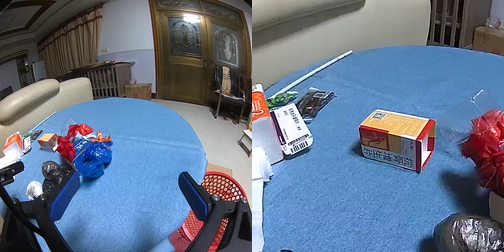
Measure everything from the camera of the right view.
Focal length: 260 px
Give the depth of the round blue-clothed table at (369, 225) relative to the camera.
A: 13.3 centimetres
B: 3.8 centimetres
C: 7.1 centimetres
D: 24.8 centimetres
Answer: D
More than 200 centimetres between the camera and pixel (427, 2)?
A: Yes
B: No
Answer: B
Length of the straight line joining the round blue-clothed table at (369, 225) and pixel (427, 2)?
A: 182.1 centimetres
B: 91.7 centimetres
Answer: B
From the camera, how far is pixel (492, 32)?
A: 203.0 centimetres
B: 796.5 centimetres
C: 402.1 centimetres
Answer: A
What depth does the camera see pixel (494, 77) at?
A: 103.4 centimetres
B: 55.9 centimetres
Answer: B
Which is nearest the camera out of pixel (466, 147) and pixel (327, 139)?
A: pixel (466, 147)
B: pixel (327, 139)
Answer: A
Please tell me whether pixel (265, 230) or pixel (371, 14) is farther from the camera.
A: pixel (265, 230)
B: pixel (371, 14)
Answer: B
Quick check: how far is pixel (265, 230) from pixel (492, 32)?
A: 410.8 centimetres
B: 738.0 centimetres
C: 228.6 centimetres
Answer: C
